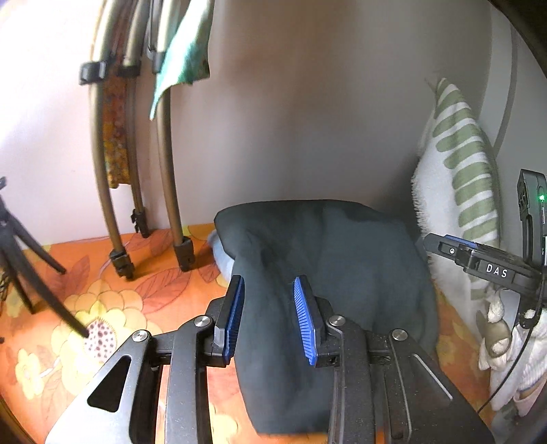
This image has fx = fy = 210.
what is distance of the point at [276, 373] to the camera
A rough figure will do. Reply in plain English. From the viewpoint of this photo, the point at [276, 373] is 0.12 m away.
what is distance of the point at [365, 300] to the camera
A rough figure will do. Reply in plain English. From the viewpoint of this photo, the point at [365, 300] is 0.18 m away.
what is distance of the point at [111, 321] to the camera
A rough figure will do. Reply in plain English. From the viewpoint of this photo, the point at [111, 321] is 0.17 m away.
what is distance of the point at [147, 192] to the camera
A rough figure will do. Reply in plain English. From the viewpoint of this photo, the point at [147, 192] is 0.24 m away.
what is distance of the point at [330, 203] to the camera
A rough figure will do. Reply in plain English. From the viewpoint of this photo, the point at [330, 203] is 0.27 m away.
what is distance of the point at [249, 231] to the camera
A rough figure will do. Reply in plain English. From the viewpoint of this photo, the point at [249, 231] is 0.21 m away.
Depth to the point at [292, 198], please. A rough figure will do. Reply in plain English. The distance from the camera to the point at [292, 198] is 0.34 m.
